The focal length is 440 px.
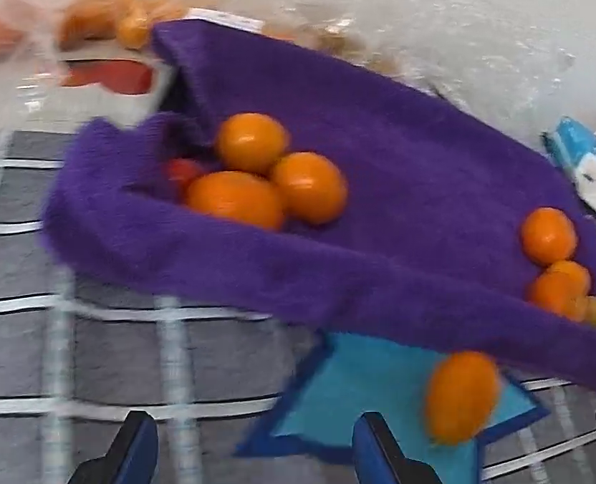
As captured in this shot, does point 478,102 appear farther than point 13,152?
Yes

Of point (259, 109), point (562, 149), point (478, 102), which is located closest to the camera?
point (259, 109)

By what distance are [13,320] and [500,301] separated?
0.20 metres

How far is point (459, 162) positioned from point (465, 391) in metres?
0.23

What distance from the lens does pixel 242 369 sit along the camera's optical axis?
155mm

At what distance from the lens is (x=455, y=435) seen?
15.6 centimetres

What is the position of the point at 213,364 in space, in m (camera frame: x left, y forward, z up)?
(0.030, 0.152, -0.044)

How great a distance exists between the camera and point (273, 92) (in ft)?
0.96

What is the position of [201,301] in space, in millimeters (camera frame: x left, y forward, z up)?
(37, 167, -23)

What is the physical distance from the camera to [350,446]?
0.15 metres

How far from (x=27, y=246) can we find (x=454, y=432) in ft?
0.61

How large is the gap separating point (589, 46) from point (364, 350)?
591mm

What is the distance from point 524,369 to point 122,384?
202 millimetres

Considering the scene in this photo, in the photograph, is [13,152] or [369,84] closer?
[13,152]

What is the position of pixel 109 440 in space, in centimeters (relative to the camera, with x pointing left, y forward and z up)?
(5.9, 11.9, -6.1)

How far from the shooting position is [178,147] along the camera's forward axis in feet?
0.63

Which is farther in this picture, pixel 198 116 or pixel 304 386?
pixel 198 116

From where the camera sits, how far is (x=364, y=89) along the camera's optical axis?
1.038 feet

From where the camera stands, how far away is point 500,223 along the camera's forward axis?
301 mm

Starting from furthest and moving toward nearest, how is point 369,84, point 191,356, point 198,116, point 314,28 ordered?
1. point 314,28
2. point 369,84
3. point 198,116
4. point 191,356

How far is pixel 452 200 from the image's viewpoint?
0.29 metres

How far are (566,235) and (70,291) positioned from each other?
301 millimetres

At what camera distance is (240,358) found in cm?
15.8
